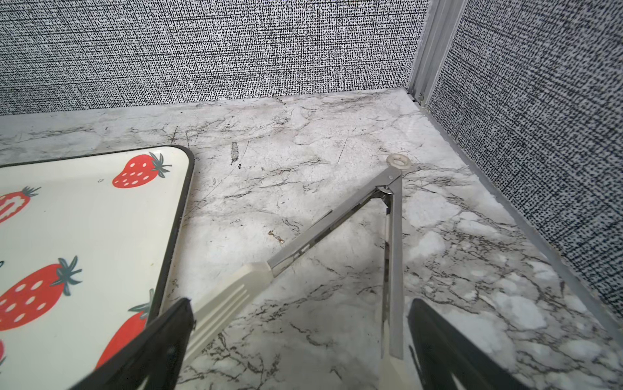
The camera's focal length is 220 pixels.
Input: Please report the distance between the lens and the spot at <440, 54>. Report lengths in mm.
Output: Approx. 390 mm.
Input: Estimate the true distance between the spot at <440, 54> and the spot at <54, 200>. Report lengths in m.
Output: Approx. 0.594 m.
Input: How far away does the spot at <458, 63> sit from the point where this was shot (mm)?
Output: Approx. 358 mm.
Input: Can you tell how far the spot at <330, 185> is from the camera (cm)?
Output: Approx. 25.0 cm.
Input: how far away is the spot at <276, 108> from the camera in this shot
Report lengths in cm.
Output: Approx. 37.1 cm.
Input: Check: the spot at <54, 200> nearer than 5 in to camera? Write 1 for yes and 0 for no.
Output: 0
